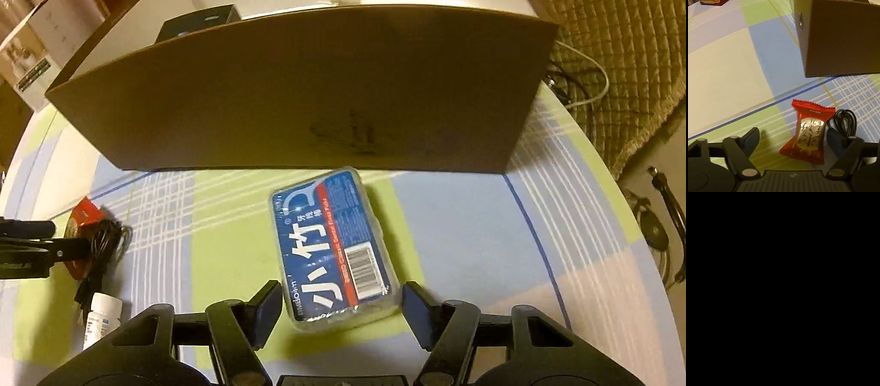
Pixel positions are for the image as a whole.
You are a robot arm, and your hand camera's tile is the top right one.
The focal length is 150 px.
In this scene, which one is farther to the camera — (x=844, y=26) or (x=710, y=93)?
(x=710, y=93)

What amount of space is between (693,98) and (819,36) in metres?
0.200

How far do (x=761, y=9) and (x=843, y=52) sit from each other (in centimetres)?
23.7

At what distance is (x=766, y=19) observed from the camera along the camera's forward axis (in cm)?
27.5

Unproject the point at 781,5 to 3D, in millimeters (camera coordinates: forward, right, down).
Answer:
(301, -9, -211)

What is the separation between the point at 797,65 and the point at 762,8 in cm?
18.8

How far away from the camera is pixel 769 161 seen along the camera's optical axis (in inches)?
6.33

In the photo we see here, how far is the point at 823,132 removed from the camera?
0.149m

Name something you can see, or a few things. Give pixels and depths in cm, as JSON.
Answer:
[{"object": "red candy", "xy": [810, 132], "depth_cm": 14.8}]

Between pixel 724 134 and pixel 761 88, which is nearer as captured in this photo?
pixel 724 134

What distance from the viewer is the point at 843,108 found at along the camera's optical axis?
18.4 cm

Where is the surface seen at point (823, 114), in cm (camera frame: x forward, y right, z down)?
(15.7, 4.2, 2.0)

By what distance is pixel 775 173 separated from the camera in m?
0.061

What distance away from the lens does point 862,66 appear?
0.185 metres

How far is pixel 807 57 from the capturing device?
16.5 cm

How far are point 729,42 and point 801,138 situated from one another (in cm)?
21.5

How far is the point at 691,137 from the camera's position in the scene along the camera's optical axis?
0.176 meters

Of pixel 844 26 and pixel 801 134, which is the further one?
pixel 801 134
